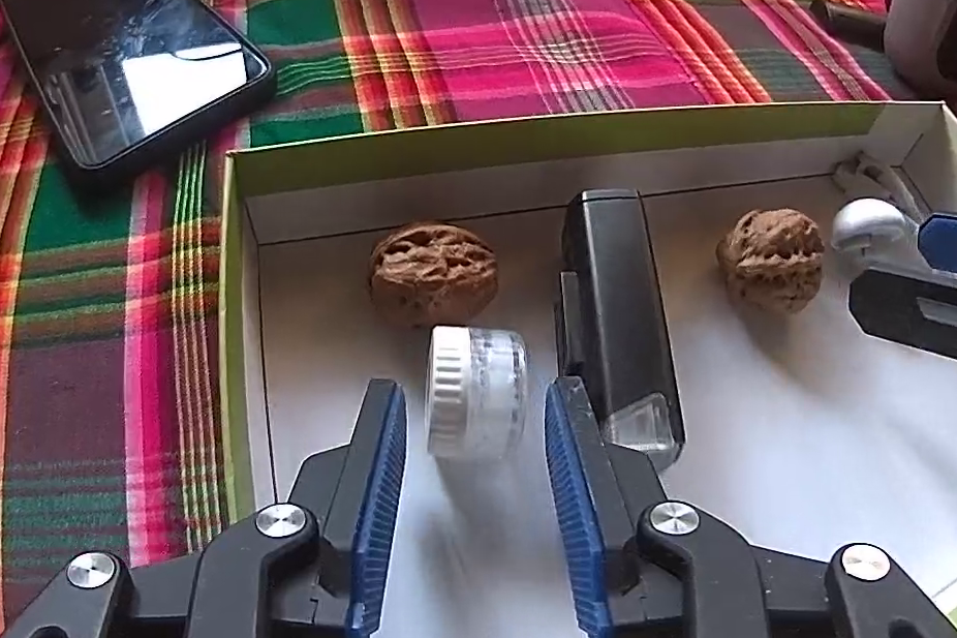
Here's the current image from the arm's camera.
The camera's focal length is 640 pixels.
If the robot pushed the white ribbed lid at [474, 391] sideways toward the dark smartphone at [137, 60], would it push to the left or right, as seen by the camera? Left.
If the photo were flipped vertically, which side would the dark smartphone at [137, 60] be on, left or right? Left.
